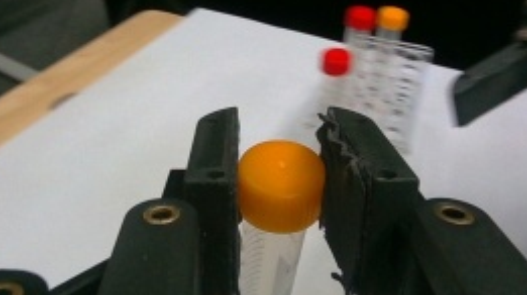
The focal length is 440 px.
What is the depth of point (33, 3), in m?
2.132
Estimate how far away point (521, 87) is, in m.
0.205
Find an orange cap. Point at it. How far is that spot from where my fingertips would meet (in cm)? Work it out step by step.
Where the fingertips would meet: at (277, 161), depth: about 11.4 cm
Orange cap: at (279, 166), depth: about 9.0 cm
Ahead = object depth - fingertip depth = 9.0 - 11.4 = -2.4 cm
Right of the fingertips: about -0.1 cm
Down from the fingertips: about 0.0 cm
Total distance = sqrt(ahead^2 + right^2 + down^2) = sqrt((-2.4)^2 + (-0.1)^2 + 0.0^2) = 2.4 cm
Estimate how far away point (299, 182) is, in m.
0.088
